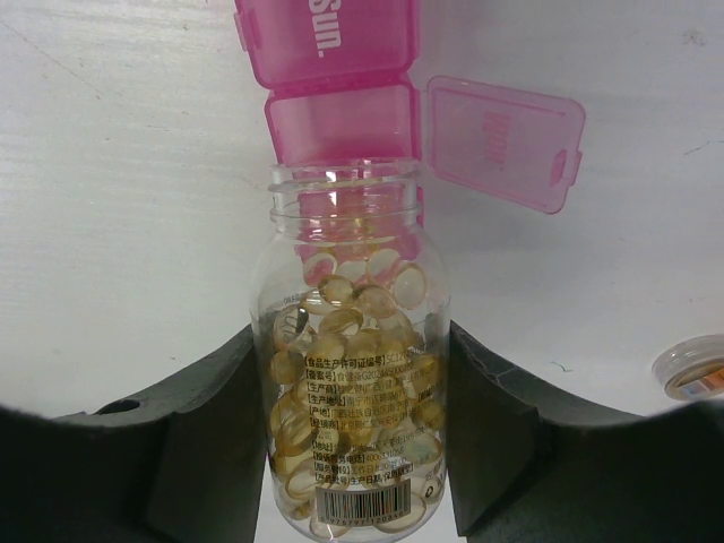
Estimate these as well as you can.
how much further back is the surface at x=67, y=395 compared to the surface at x=5, y=138
Answer: 10.2 centimeters
Looking at this photo, what's the depth of the surface at x=39, y=44?
Answer: 11.8 centimeters
The surface at x=61, y=127 is it farther from camera than the surface at x=213, y=398? (Y/N)
Answer: Y
What's the camera depth reading for the surface at x=402, y=367?
Answer: 10.5 centimeters
For this image, determine the depth of the surface at x=714, y=369.
Answer: 21.8 centimeters
Determine the distance from the surface at x=61, y=127 to the surface at x=714, y=369.
Answer: 29.6 centimeters
From the surface at x=67, y=395, how far is the surface at x=39, y=44?
Answer: 19.0 centimeters
